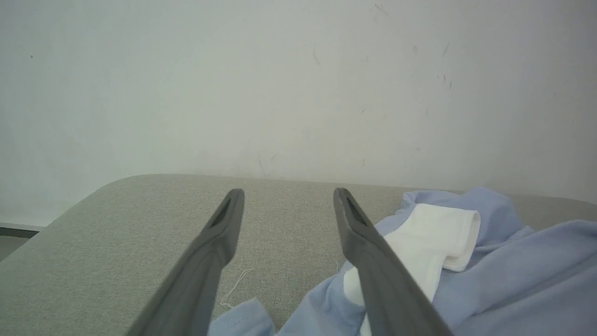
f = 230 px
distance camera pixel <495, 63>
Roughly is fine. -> 46 cm
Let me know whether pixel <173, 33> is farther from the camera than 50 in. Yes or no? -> No
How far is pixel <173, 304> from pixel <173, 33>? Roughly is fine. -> 58 cm
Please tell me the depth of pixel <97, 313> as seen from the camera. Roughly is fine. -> 20 cm
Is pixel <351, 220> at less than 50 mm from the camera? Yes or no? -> No
